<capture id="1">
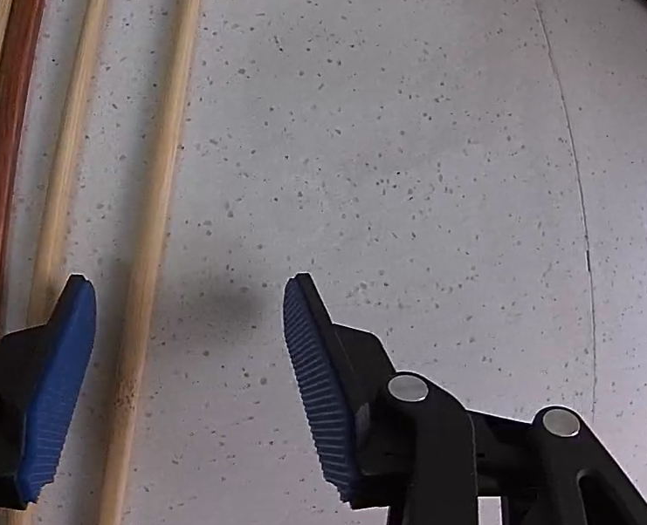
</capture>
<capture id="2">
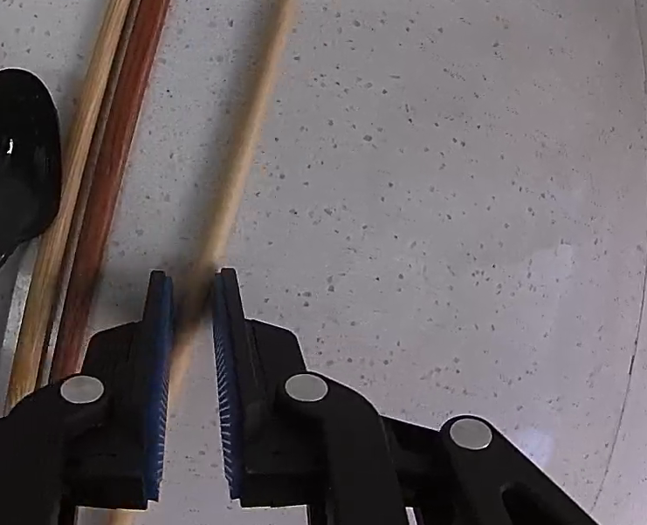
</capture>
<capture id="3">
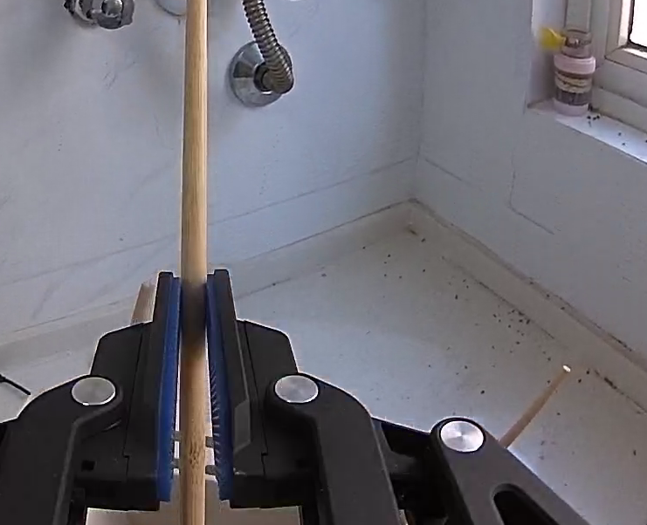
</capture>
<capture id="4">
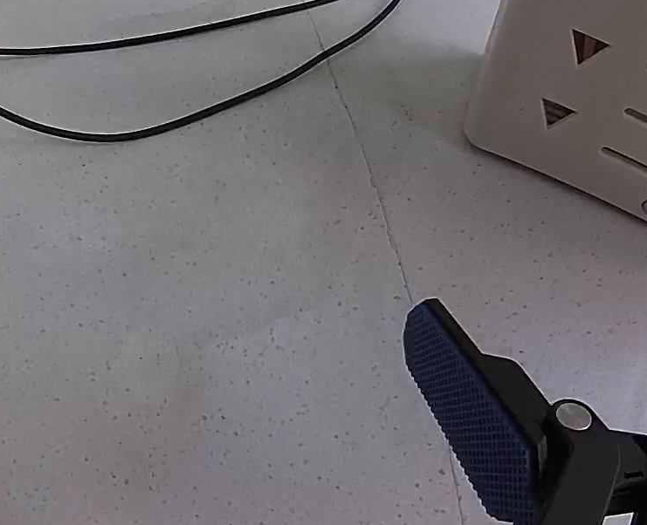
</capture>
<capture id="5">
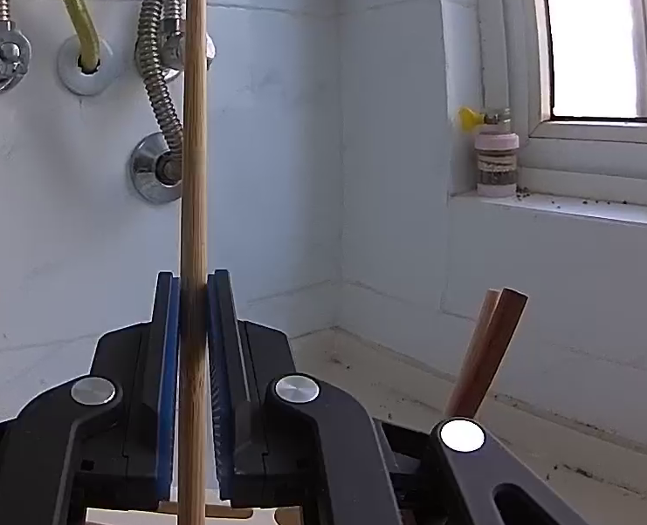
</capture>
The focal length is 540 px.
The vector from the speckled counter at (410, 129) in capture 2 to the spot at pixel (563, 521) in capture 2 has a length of 11 centimeters.
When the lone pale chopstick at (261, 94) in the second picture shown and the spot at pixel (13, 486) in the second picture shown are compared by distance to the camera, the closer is the spot at pixel (13, 486) in the second picture shown.
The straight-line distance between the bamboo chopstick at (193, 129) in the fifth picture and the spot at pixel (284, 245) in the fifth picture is 45 centimeters.
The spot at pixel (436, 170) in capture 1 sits 15 centimeters from the camera.
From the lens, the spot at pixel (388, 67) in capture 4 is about 27 centimeters away.
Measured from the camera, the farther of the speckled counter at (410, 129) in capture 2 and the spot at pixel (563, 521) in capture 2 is the speckled counter at (410, 129) in capture 2.
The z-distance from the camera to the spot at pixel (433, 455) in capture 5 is 8 centimeters.
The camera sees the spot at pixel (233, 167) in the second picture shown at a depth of 13 centimeters.
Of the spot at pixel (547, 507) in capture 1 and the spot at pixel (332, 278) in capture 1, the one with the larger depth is the spot at pixel (332, 278) in capture 1.
